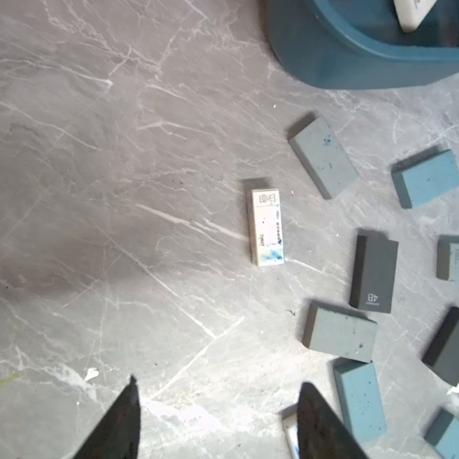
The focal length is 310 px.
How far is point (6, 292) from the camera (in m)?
0.166
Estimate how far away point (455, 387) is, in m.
0.226
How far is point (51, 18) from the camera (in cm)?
17.3
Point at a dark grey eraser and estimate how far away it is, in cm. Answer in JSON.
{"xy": [376, 250], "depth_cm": 20.3}
